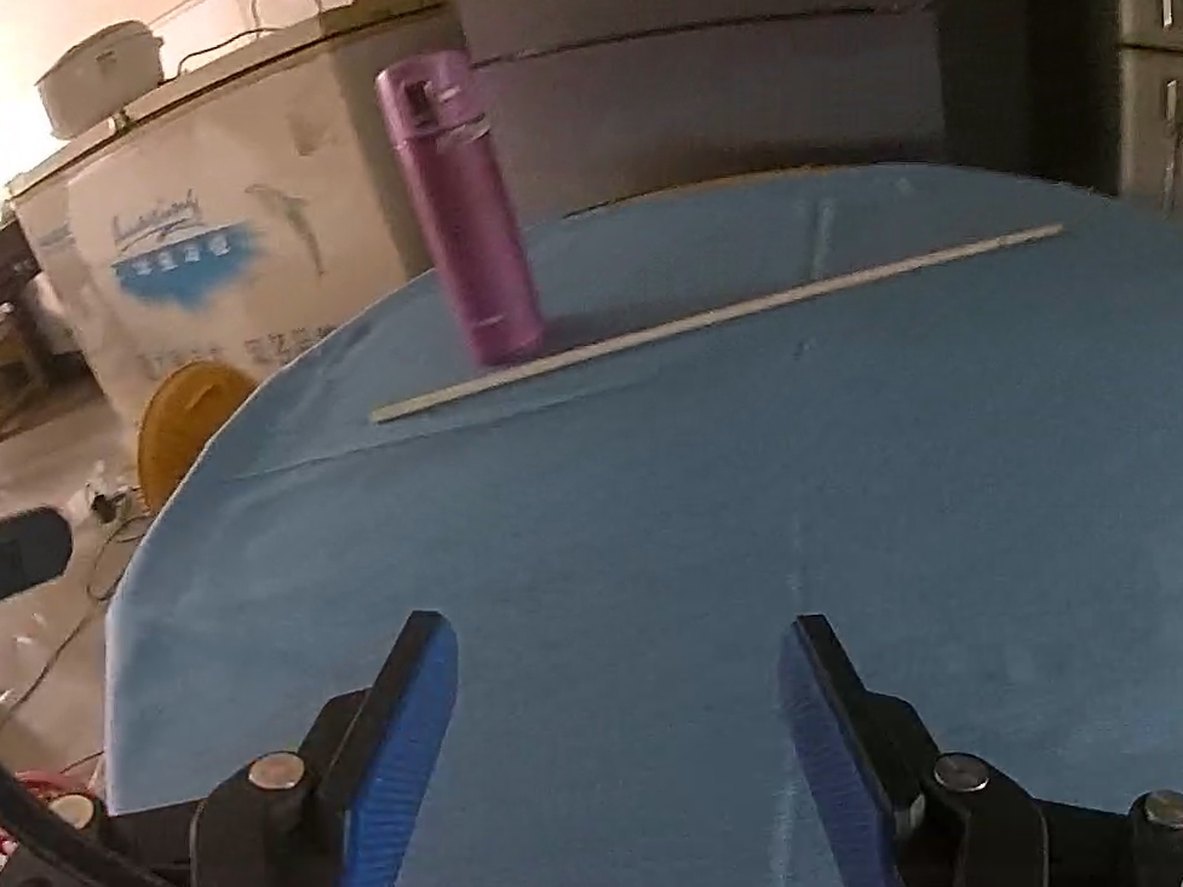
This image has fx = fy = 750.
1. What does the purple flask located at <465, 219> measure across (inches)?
2.4
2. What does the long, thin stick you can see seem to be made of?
It seems to be made of pale wood or bamboo.
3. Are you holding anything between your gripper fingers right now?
No, my gripper fingers are open with nothing between them.
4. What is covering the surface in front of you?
A blue cloth.
